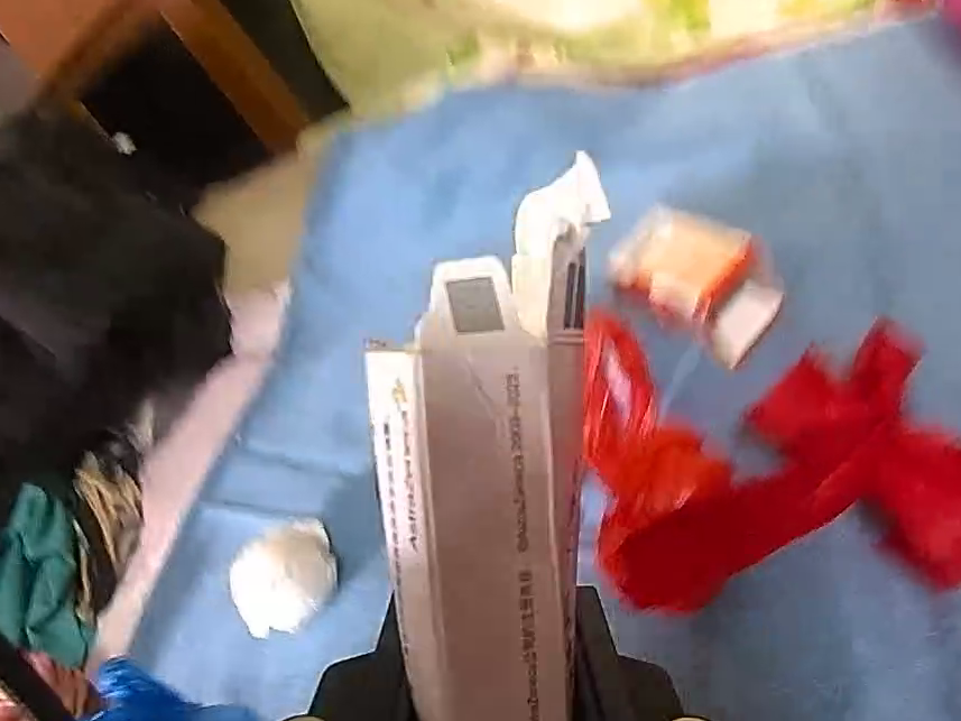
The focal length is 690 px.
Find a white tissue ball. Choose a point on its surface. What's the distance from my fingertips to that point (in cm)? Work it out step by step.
Where the fingertips would meet: pixel (491, 609), depth ≈ 12.9 cm
White tissue ball: pixel (285, 573), depth ≈ 35.5 cm
Ahead = object depth - fingertip depth = 35.5 - 12.9 = 22.6 cm
Right of the fingertips ≈ -10.9 cm
Down from the fingertips ≈ 4.6 cm
Straight-line distance = sqrt(ahead^2 + right^2 + down^2) = sqrt(22.6^2 + (-10.9)^2 + 4.6^2) = 25.5 cm
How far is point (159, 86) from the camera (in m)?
0.916
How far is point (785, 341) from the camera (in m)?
0.327
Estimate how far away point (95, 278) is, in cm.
58.0
